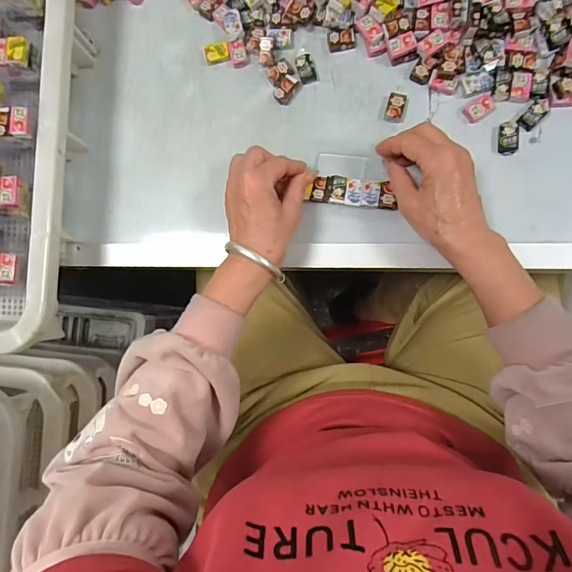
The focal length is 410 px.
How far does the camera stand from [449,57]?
38.8cm

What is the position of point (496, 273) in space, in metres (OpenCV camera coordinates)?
(0.168, -0.010, 0.325)

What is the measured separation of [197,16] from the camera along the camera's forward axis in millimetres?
433

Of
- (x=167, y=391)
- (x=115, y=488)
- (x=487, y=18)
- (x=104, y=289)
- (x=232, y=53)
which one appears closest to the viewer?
(x=115, y=488)

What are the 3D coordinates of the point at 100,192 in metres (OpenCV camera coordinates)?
(-0.200, -0.102, 0.439)

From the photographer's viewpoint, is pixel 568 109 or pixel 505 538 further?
pixel 568 109

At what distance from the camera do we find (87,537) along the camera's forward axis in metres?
0.23

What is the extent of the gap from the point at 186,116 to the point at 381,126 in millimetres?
205

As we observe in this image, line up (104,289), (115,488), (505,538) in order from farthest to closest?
(104,289), (115,488), (505,538)

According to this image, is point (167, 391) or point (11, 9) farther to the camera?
point (11, 9)

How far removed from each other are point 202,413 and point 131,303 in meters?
0.75

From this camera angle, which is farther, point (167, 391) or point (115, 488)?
point (167, 391)

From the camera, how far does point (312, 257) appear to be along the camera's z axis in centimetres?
40.4

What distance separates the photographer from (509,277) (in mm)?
325

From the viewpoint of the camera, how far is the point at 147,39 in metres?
0.44

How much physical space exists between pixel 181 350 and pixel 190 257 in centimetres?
13.9

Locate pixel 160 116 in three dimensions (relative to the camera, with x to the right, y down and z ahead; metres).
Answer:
(-0.135, -0.182, 0.435)

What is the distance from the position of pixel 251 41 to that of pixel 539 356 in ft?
1.32

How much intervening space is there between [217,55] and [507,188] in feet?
1.06

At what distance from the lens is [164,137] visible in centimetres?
43.2

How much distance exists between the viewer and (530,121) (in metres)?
0.38

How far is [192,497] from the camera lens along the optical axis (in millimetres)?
306

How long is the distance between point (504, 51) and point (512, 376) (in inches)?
12.11
